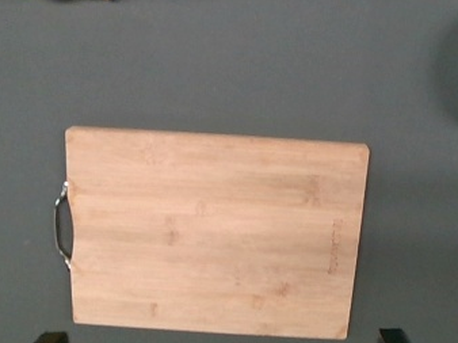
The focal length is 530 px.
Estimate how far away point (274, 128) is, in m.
0.579
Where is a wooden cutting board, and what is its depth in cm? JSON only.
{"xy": [207, 233], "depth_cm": 60.0}
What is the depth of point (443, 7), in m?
0.545
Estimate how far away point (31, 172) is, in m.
0.595
